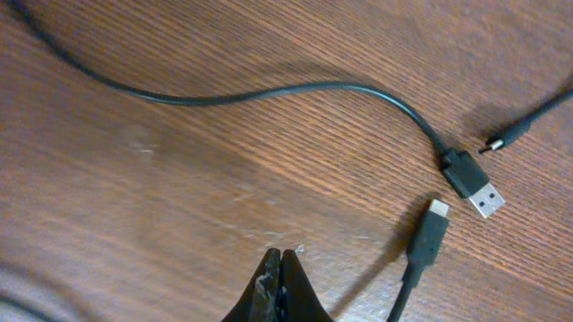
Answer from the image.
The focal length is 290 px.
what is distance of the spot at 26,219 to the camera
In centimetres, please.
approximately 12.5 cm
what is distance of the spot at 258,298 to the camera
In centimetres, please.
approximately 6.3 cm
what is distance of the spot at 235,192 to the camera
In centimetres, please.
approximately 13.4 cm
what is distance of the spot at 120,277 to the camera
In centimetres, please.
approximately 12.9 cm
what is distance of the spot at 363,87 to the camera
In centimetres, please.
approximately 13.5 cm
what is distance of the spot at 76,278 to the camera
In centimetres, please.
approximately 12.7 cm
